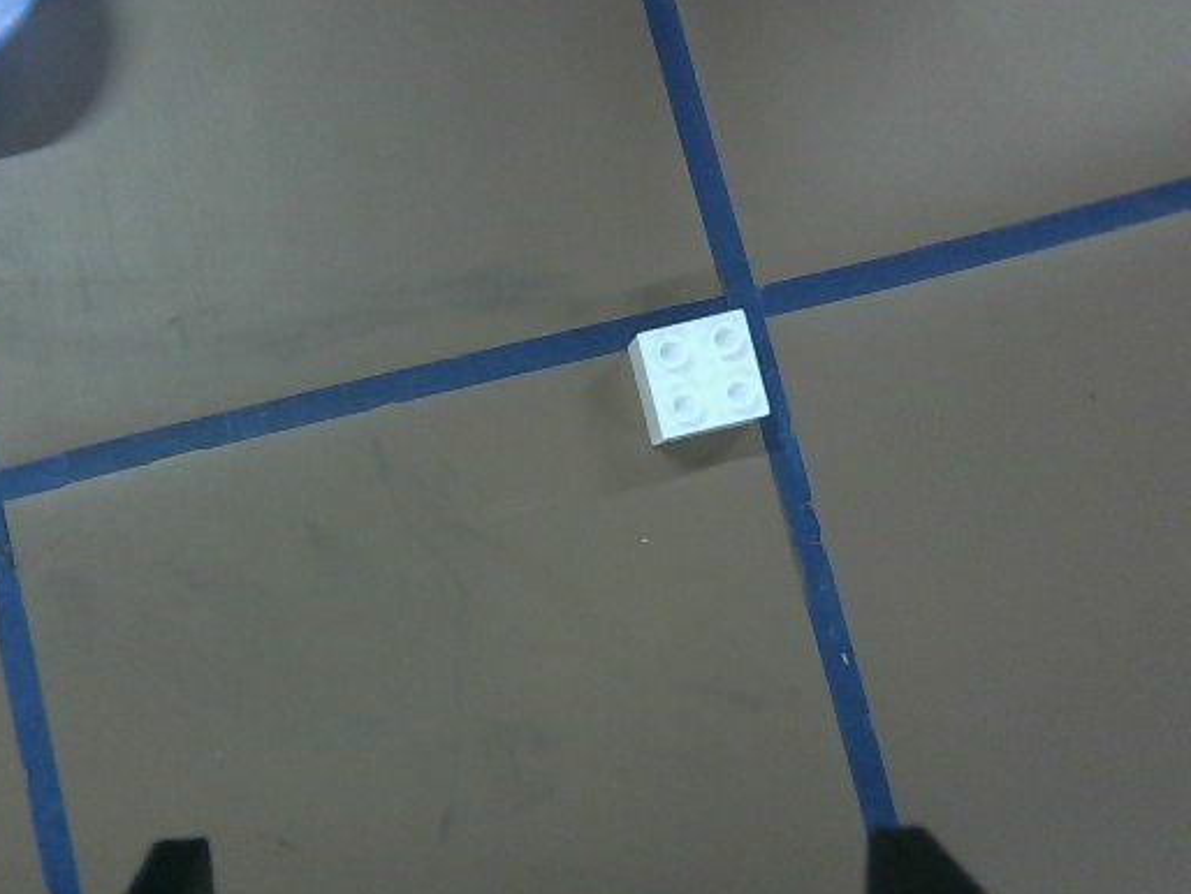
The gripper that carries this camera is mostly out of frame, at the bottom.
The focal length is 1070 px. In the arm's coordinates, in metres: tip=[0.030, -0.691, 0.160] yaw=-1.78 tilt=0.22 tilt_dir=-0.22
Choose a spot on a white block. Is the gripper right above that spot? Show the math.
White block: pixel (698, 380)
Spot straight below the gripper: (499, 739)
Gap right in the picture ≈ 0.058 m
Gap up in the picture ≈ 0.102 m
Picture right, in the arm's axes = (cos(yaw), sin(yaw)) = (cos(-1.78), sin(-1.78)) = (-0.208, -0.978)
Picture up, in the arm's axes = (-sin(yaw), cos(yaw)) = (0.978, -0.208)
Move = gap right × picture right + gap up × picture up = 0.058 × (-0.208, -0.978) + 0.102 × (0.978, -0.208) = (0.088, -0.078) m
Target = tip + move = (0.030, -0.691) + (0.088, -0.078) = (0.118, -0.769) m
Length of the move = √(0.088² + (-0.078)²) = 0.118 m
Lined up (within 0.02 m)? 0.118 ≥ 0.02, so no
